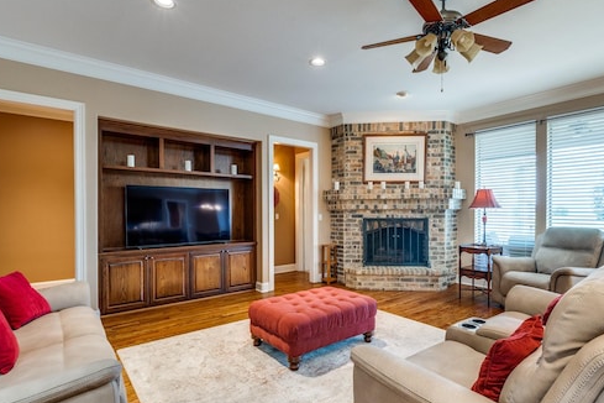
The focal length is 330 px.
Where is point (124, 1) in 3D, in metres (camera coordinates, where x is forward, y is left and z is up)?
(2.64, 1.32, 1.49)

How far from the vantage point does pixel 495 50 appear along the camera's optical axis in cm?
263

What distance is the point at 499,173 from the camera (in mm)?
4916

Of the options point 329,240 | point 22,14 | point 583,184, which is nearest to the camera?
point 22,14

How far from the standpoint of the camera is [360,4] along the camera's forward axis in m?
2.57

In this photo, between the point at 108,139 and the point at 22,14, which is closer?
the point at 22,14

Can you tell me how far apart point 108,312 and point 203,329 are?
1279 mm

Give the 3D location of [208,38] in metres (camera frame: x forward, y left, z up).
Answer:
(3.16, 0.84, 1.47)

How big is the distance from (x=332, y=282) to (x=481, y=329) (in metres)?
3.71

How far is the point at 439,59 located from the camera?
2.63 metres

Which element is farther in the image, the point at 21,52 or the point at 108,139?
the point at 108,139

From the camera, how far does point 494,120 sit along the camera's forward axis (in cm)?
499

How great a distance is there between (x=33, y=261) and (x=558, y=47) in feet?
23.1

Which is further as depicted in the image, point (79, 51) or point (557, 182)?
point (557, 182)

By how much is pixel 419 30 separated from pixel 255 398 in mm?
3155

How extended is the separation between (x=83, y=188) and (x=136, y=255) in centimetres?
93

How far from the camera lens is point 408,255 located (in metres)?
5.38

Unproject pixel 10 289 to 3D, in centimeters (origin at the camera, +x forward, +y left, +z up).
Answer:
(230, 193, -60)

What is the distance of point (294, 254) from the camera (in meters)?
6.86

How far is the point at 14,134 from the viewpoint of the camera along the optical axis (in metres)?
4.92

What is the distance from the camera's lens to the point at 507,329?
6.13ft

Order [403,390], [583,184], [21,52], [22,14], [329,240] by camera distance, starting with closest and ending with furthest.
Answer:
[403,390] < [22,14] < [21,52] < [583,184] < [329,240]

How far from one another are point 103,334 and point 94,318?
13.3 inches
